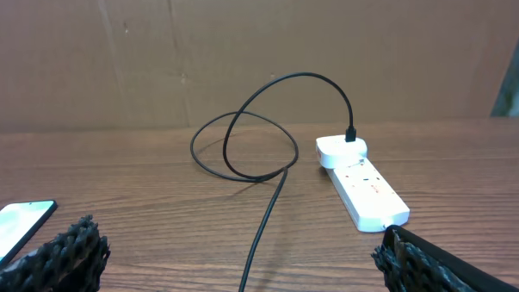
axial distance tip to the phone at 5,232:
7.7 in.
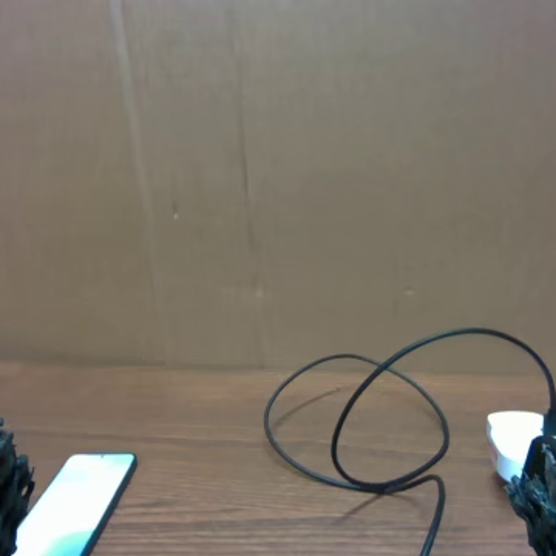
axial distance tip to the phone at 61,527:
9.0 in.
